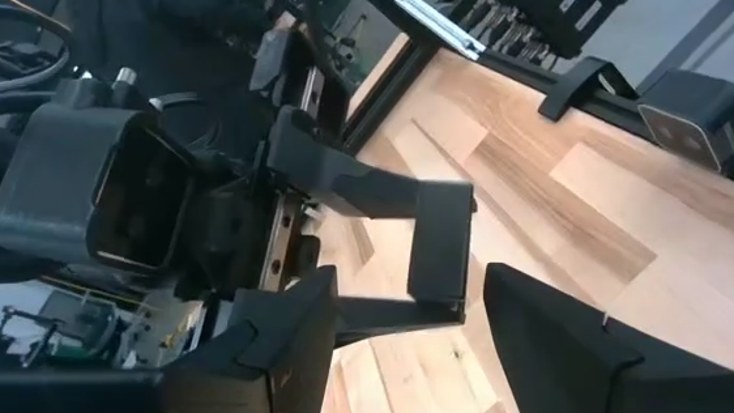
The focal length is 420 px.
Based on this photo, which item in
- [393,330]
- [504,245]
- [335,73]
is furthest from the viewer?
[504,245]

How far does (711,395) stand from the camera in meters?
0.042

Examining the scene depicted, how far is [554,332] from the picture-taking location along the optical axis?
71 millimetres

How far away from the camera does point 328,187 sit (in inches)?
6.41

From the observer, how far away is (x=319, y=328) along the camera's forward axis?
0.274ft

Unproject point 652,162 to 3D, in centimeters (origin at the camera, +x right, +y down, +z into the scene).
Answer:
(18.4, -2.8, 26.6)

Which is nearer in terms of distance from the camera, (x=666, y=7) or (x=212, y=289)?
(x=212, y=289)

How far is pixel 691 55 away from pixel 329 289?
156.0 cm

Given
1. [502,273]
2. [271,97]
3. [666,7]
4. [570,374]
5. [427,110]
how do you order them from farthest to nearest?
[666,7] → [427,110] → [271,97] → [502,273] → [570,374]

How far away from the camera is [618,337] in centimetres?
6.5

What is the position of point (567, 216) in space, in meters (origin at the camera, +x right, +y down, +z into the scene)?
(0.144, 0.007, 0.299)

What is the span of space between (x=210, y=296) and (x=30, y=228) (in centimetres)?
6.1

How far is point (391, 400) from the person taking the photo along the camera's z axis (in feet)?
1.152

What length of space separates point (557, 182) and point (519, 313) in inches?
10.46

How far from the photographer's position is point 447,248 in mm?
122

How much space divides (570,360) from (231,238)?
128 millimetres

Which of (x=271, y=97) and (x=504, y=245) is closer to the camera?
(x=271, y=97)

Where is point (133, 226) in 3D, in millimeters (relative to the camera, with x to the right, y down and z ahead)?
(-75, 7, 138)

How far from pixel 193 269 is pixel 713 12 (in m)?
1.648

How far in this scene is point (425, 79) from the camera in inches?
23.45

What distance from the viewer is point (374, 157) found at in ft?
1.983

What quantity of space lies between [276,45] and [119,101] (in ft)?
0.217

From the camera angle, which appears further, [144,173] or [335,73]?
[335,73]
